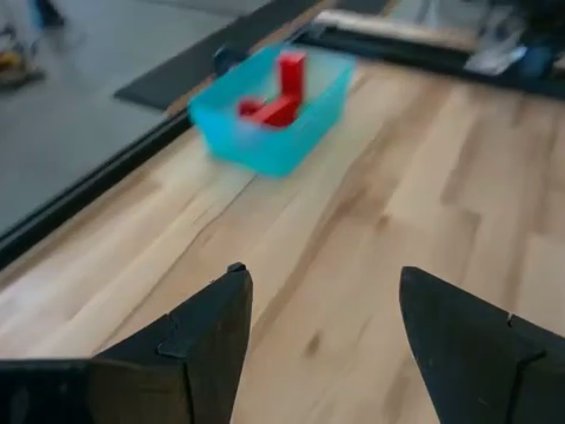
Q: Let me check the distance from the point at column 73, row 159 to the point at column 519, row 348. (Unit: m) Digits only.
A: 2.058
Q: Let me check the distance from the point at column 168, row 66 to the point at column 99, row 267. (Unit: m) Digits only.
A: 2.299
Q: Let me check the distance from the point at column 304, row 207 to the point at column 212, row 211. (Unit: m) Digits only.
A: 0.093
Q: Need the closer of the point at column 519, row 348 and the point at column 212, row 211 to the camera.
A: point at column 519, row 348
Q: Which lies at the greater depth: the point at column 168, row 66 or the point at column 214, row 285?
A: point at column 168, row 66
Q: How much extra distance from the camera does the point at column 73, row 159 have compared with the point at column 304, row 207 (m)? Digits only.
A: 1.437
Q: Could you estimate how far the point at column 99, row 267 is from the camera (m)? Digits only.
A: 0.342
